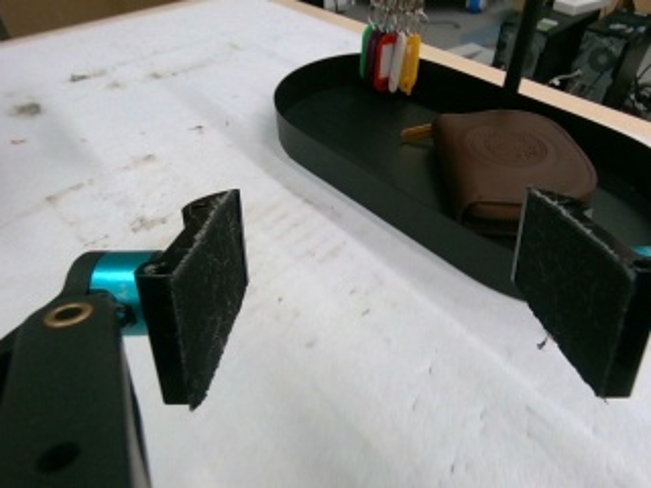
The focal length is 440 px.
From the viewpoint of this photo, point (43,271) is 0.25 m away.
Checking point (247,340) against point (411,442), the farther from the camera turns out to be point (247,340).
The photo places point (340,434) at a depth of 0.18 m.
From the lens, point (377,320) is about 0.22 m away.
The straight-line distance between point (247,340) and point (43,271) is 0.13 m.
The range from the camera to point (562,29) is 1.35 m.
